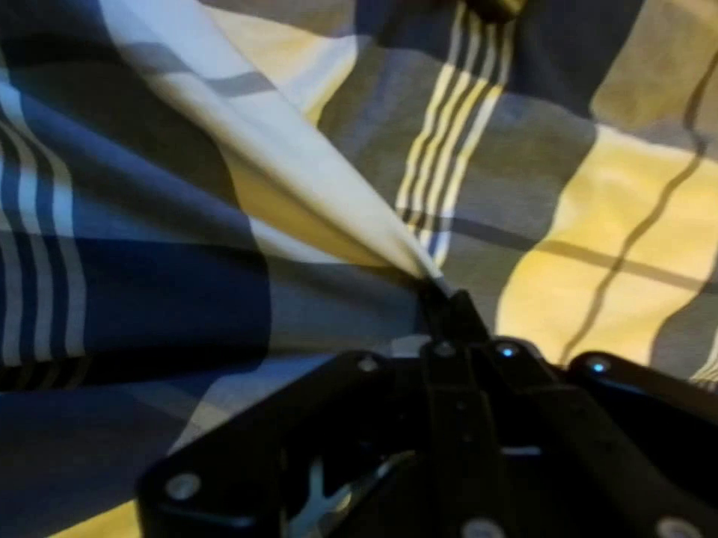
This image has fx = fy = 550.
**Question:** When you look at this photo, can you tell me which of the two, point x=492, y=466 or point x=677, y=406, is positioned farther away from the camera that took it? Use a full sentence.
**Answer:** As for point x=492, y=466 and point x=677, y=406, the farther away is point x=677, y=406.

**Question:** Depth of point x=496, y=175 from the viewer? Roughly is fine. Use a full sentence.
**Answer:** The camera depth at point x=496, y=175 is 0.30 metres.

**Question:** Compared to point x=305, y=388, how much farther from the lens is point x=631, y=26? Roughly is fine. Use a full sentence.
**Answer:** Behind point x=305, y=388, at a greater camera distance, sits point x=631, y=26, by 0.18 metres.

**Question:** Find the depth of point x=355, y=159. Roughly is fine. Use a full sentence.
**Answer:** The camera sees point x=355, y=159 at a depth of 0.27 metres.

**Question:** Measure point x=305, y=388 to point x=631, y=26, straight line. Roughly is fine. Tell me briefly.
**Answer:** Straight-line distance, point x=305, y=388 to point x=631, y=26: 0.28 metres.

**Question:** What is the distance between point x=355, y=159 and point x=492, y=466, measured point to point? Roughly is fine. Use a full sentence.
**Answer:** In the real scene, point x=355, y=159 and point x=492, y=466 are separated by 0.21 metres, point to point.

